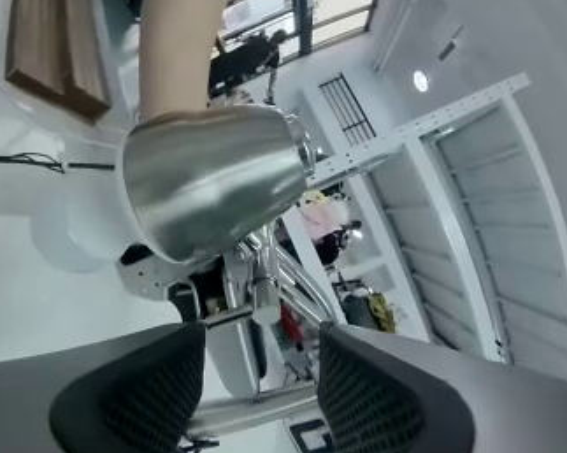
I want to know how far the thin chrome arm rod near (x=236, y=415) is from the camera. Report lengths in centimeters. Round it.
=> 20 centimeters
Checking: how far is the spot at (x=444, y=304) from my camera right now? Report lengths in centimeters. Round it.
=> 102 centimeters
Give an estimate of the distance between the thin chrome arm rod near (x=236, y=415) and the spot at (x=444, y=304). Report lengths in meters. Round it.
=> 1.10 meters
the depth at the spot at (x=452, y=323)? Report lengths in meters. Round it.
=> 1.01 meters
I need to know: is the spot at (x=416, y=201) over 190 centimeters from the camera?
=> nope
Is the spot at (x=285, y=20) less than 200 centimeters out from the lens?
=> nope
